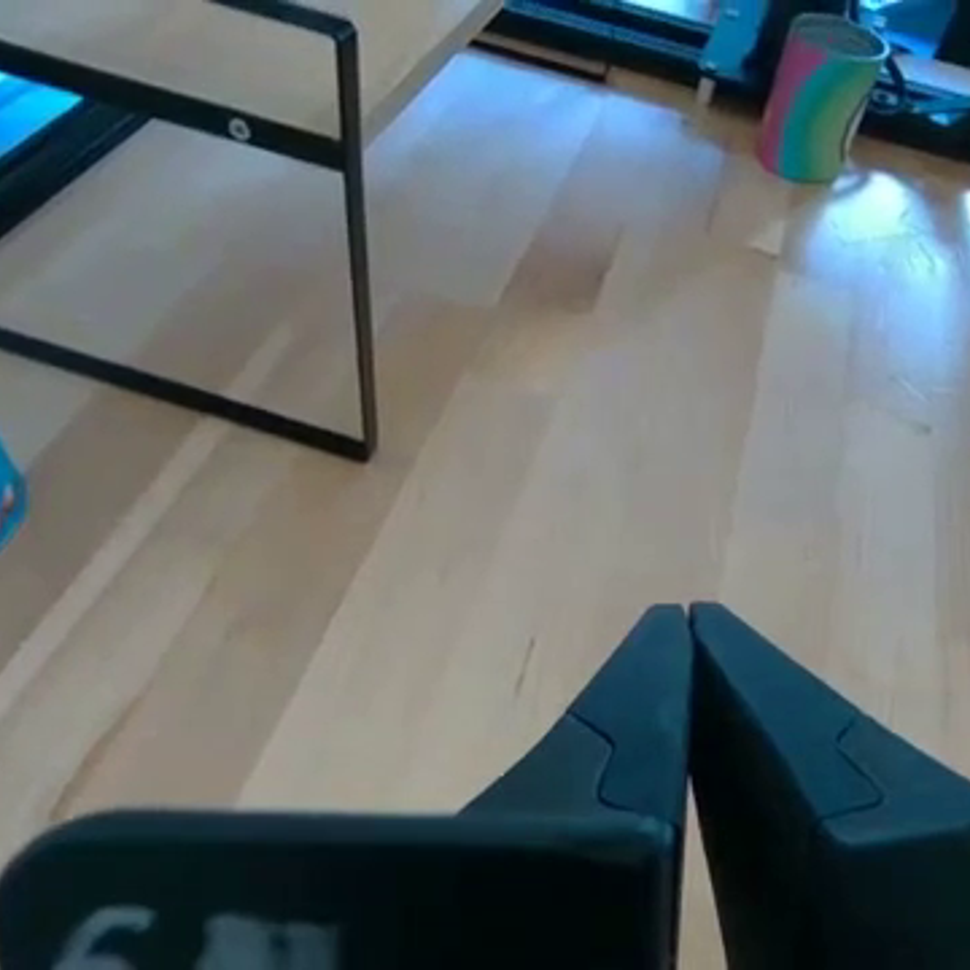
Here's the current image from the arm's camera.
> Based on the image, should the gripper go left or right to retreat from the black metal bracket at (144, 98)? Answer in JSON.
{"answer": "right"}
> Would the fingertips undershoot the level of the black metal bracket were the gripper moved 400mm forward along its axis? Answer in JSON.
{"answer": false}
